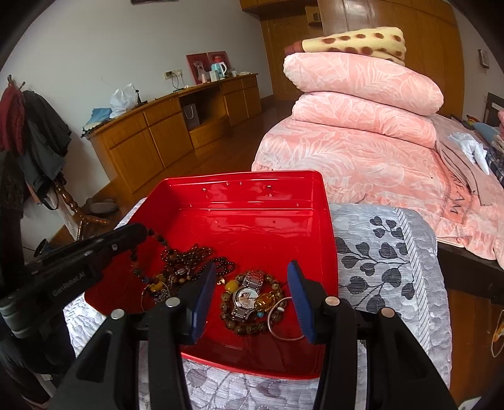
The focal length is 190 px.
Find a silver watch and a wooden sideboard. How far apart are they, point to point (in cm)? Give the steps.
Silver watch: at (247, 296), depth ~ 18.7 cm
Wooden sideboard: at (170, 132), depth ~ 147.0 cm
Difference across the image ~ 106.3 cm
Depth difference = 147.0 - 18.7 = 128.3 cm
Straight-line distance = sqrt(difference across the image**2 + depth difference**2) = sqrt(106.3**2 + 128.3**2) = 166.6 cm
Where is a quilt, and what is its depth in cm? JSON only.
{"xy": [387, 262], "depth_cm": 19.0}
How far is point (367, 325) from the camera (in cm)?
6.3
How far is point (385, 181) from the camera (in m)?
0.472
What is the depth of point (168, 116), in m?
1.397
